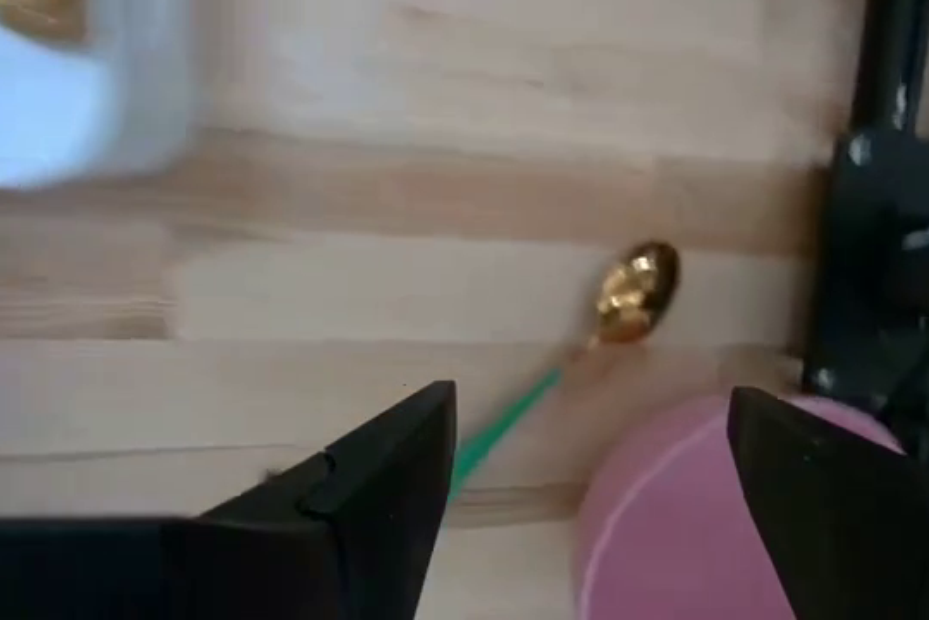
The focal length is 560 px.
my fingertips and the green-handled spoon at pixel 635,290: how far apart? [centimeters]
=> 15.3 centimetres.
